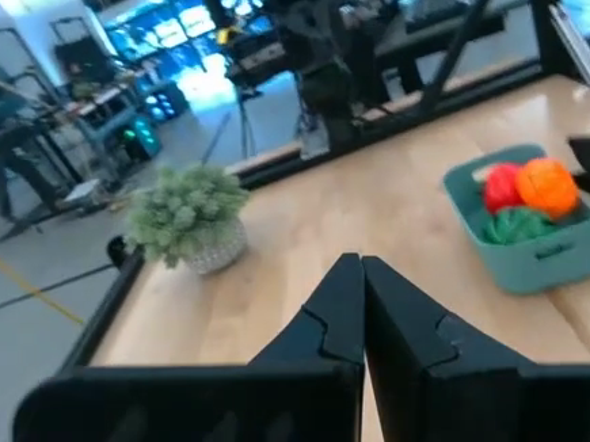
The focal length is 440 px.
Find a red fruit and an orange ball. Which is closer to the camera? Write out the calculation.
Red fruit: pixel (501, 186), depth ≈ 41.3 cm
Orange ball: pixel (545, 185), depth ≈ 36.5 cm
Depths: 36.5 < 41.3
Closer: orange ball
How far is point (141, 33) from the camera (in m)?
4.838
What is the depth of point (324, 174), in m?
0.724
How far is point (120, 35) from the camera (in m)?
4.794
